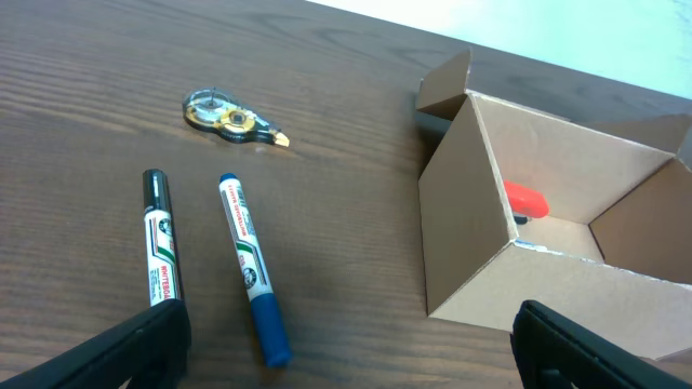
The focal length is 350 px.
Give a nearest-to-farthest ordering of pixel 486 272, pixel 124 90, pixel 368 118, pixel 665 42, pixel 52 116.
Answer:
1. pixel 486 272
2. pixel 52 116
3. pixel 124 90
4. pixel 368 118
5. pixel 665 42

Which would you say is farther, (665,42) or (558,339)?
(665,42)

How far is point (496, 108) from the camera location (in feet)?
0.862

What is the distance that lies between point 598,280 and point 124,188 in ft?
0.988

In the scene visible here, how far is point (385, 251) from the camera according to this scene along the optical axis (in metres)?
0.270

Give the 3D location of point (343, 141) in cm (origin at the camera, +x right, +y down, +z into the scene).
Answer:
(-0.5, -5.3, 34.2)

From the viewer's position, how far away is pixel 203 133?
0.981 feet

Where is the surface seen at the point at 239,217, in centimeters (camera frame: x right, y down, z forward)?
(-7.3, 1.5, 23.6)

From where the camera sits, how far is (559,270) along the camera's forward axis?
18.4cm

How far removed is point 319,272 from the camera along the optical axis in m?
0.243

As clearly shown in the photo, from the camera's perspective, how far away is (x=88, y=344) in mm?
67

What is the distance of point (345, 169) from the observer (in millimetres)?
317

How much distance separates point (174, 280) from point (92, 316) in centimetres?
4.5

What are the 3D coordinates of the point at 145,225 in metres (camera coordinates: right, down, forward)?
(-0.128, 0.019, 0.220)

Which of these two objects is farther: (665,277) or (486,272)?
(665,277)

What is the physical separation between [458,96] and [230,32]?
11.48 inches

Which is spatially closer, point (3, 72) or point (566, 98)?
point (3, 72)

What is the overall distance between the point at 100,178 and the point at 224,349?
152mm

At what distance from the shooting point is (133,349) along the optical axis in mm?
72

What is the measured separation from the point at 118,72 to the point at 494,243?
0.349 meters

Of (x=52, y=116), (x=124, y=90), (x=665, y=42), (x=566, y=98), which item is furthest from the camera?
(x=665, y=42)

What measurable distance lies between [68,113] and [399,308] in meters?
0.295

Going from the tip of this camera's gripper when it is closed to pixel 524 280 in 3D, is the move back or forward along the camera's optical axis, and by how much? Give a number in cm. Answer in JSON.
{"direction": "forward", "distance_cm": 10.0}

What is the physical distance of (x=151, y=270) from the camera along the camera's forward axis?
0.200m

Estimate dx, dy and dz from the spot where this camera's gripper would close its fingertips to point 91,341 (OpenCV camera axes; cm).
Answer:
(-4.9, -0.5, -2.8)

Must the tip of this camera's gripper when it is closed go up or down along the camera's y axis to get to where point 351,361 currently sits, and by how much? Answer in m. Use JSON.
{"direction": "down", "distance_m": 0.066}

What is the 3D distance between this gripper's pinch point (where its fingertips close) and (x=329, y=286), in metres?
0.147
